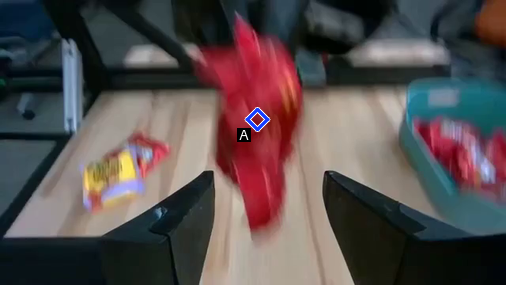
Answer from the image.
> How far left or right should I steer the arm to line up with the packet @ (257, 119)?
left 0.9 cm
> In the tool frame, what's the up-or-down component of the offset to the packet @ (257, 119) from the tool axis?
up 3.4 cm
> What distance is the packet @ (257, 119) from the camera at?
about 8.0 cm
